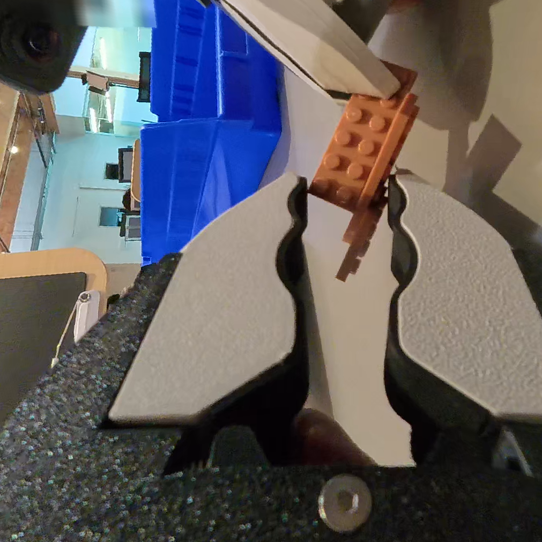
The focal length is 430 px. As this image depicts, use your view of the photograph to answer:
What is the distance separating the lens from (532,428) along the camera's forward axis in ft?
0.196

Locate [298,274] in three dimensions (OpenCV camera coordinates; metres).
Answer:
(0.008, 0.000, 0.110)

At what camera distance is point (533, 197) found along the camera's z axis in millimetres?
101

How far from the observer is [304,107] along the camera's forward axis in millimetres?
284

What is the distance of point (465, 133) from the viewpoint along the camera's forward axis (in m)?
0.126

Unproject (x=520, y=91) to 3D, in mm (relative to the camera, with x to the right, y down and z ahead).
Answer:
(69, -49, 103)

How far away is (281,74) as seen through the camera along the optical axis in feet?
1.125

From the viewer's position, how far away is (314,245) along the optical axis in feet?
0.876

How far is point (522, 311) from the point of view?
7.4 cm

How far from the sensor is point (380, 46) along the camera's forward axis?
178 millimetres

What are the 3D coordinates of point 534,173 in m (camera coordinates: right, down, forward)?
(0.069, -0.025, 0.100)

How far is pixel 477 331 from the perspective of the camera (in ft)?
0.238
